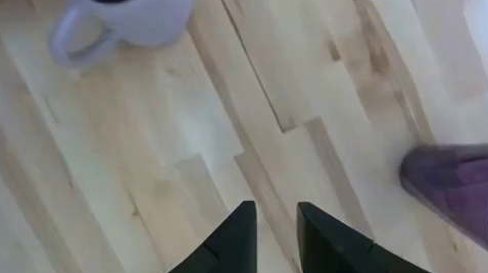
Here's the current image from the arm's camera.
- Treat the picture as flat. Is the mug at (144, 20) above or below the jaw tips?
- Above
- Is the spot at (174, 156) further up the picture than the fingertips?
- Yes
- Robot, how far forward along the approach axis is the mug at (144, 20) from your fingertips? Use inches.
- 7.8 inches
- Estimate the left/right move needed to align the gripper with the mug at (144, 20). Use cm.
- Left 9.8 centimeters
